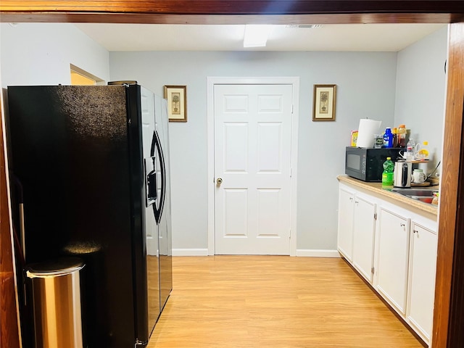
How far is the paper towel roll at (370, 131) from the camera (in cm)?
330.3
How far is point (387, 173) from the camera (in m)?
2.893
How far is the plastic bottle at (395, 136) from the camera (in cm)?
328.3
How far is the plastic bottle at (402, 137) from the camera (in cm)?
326.6
